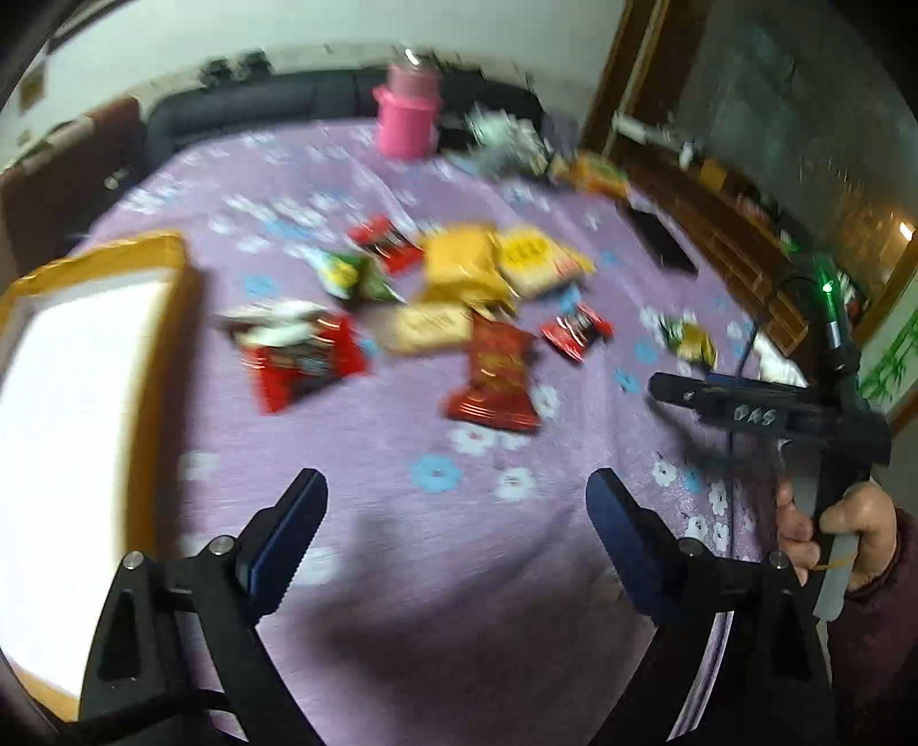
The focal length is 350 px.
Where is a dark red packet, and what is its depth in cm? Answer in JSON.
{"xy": [497, 373], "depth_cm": 18.2}
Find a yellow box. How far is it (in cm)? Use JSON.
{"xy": [167, 356], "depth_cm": 15.2}
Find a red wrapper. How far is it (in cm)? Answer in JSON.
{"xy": [302, 361], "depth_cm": 17.1}
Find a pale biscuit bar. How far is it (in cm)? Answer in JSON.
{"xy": [431, 327], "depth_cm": 21.6}
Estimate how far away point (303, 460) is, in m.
0.158
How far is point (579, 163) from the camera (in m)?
0.453
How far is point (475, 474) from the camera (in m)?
0.172
